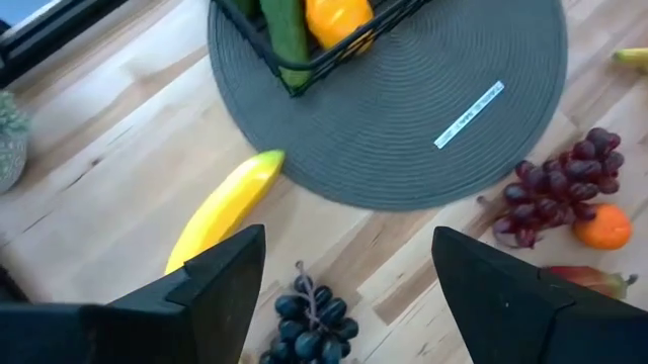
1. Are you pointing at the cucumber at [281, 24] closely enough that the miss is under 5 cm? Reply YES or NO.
NO
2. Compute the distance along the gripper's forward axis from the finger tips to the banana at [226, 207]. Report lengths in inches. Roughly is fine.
roughly 6 in
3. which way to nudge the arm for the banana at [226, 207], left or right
left
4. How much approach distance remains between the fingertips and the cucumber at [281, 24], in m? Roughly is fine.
roughly 0.22 m
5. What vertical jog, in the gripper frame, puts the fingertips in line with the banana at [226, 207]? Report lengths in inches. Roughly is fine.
down by 2 in
